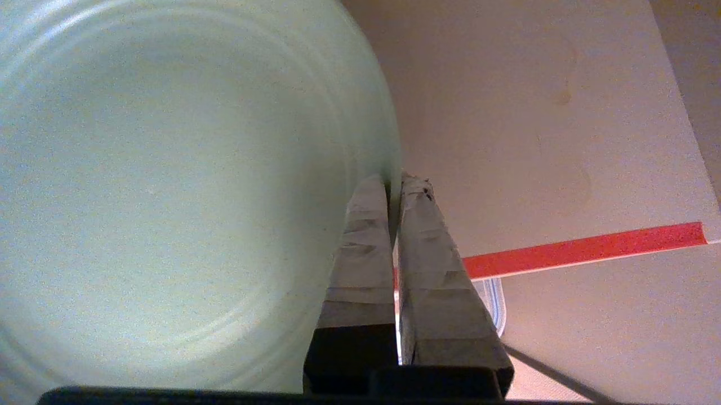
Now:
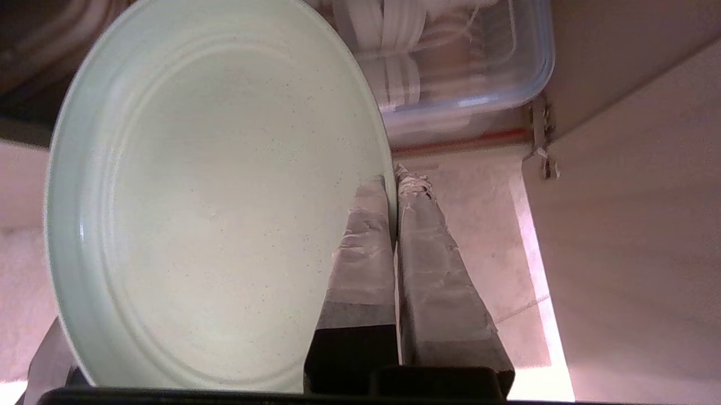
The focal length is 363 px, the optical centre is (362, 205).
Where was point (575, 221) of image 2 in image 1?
out of view
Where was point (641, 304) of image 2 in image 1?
out of view
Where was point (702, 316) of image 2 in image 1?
out of view
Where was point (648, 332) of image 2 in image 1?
out of view
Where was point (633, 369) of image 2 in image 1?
out of view
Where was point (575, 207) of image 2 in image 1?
out of view
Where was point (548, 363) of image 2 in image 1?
out of view
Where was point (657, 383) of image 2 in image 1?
out of view
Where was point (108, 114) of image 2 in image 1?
out of view
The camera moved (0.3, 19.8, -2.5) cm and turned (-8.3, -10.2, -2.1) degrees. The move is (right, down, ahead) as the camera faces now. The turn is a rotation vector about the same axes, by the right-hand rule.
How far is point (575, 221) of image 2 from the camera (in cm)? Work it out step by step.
In image 1: out of view, so can't triangulate
Depth: about 40.1 cm
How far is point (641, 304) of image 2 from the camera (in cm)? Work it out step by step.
In image 1: out of view, so can't triangulate
Depth: about 30.5 cm
